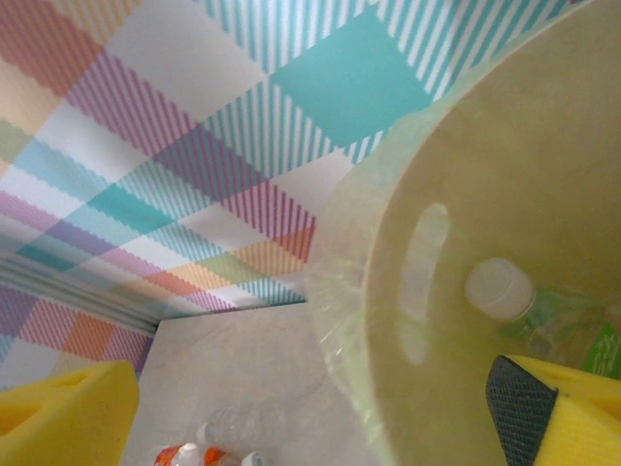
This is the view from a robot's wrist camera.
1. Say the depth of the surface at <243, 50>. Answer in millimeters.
261 mm
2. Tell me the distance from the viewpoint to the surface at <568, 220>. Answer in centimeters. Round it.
23 cm
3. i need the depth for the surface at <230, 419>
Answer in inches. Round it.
21 in
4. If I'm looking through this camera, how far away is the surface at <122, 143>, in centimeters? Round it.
37 cm
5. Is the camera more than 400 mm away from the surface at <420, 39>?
no
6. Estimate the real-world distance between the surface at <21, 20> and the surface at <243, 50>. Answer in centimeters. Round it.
16 cm
